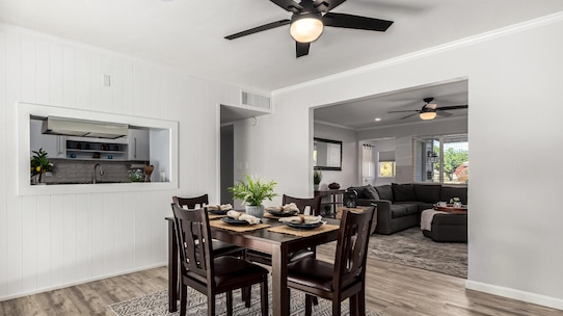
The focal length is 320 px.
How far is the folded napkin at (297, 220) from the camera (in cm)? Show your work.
Edge pixels: (279, 218), (321, 219)
Actual size ≈ 29.1 cm
Apparent size = √((321 − 279)² + (219 − 218)²) = 42 px
Depth = focal length × actual size / apparent size = 320 × 29.1 / 42 = 221.7 cm
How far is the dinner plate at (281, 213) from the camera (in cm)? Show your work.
Edge pixels: (267, 212), (298, 211)
Actual size ≈ 25.6 cm
Apparent size = √((298 − 267)² + (212 − 211)²) = 31 px
Depth = focal length × actual size / apparent size = 320 × 25.6 / 31 = 264.3 cm
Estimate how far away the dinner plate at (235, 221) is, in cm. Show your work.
Edge pixels: (220, 218), (249, 224)
Actual size ≈ 20.6 cm
Apparent size = √((249 − 220)² + (224 − 218)²) = 30 px
Depth = focal length × actual size / apparent size = 320 × 20.6 / 30 = 219.7 cm
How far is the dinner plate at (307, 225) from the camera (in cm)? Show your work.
Edge pixels: (285, 224), (324, 222)
Actual size ≈ 25.5 cm
Apparent size = √((324 − 285)² + (224 − 222)²) = 39 px
Depth = focal length × actual size / apparent size = 320 × 25.5 / 39 = 209.2 cm
